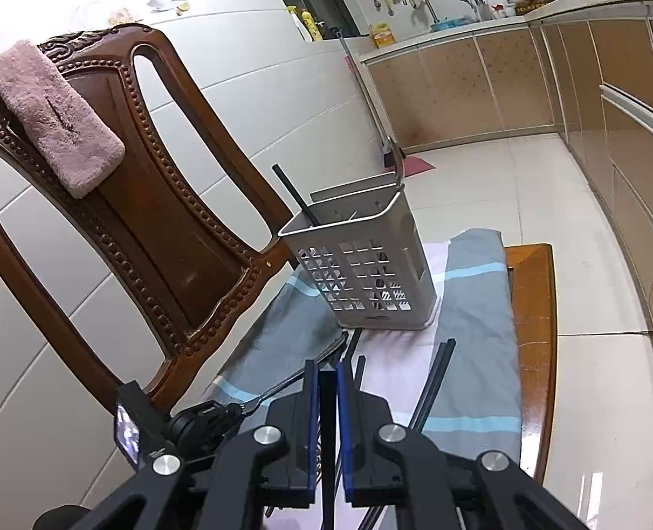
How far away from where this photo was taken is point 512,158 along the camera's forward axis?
5.269ft

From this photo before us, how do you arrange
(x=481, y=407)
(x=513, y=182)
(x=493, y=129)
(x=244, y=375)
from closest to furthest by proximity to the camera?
(x=481, y=407) < (x=244, y=375) < (x=513, y=182) < (x=493, y=129)

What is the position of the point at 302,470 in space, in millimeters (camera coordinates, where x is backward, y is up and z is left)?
(-66, -47, 6)

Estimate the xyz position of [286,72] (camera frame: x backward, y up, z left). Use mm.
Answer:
(-1294, 858, 180)

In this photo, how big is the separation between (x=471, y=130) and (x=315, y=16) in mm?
1306

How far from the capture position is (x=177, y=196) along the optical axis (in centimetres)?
42.9

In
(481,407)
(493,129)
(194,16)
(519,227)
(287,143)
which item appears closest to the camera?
(481,407)

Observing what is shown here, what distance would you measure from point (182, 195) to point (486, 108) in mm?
2092

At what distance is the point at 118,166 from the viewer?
0.369m

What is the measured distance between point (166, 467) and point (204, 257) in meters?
0.413

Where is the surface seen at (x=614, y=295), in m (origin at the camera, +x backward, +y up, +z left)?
(-0.680, -0.072, -0.824)

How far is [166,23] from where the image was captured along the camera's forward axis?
2.596ft

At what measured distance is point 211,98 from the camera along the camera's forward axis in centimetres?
96.2

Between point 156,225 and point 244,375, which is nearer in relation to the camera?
point 156,225

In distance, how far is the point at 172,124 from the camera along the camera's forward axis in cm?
84.8

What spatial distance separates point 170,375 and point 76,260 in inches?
18.87

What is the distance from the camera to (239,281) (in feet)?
1.564

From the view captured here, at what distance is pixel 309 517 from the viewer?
234 mm

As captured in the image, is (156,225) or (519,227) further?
(519,227)

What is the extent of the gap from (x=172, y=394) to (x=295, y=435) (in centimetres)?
36.0

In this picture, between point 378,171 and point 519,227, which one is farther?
point 378,171

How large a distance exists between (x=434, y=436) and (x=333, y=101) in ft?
5.487

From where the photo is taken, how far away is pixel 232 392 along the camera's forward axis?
16.63 inches
